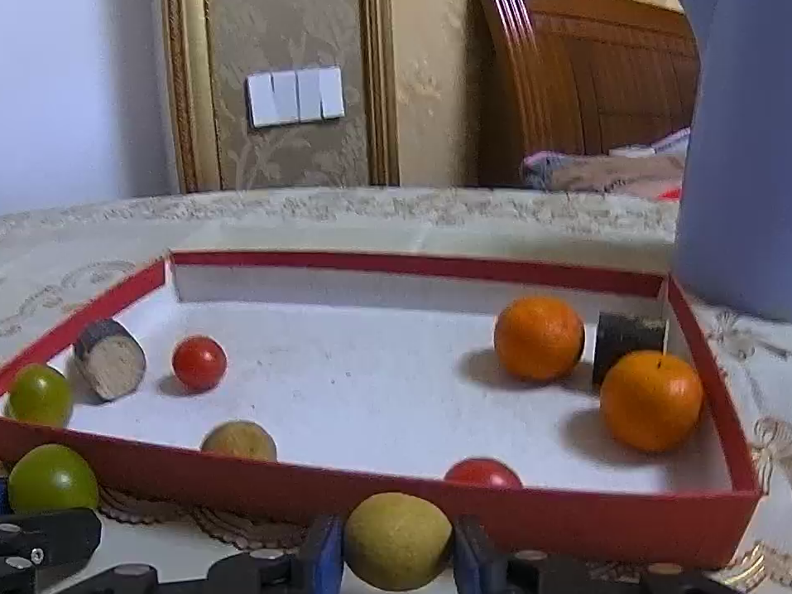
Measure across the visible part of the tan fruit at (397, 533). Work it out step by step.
Physical size ≈ 2.3 cm
Endpoints: (388, 590), (404, 494)
Size in pixels = √((404 - 388)² + (590 - 494)²) = 97 px
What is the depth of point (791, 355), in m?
0.302
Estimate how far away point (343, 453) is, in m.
0.246
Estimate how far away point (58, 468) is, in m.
0.192
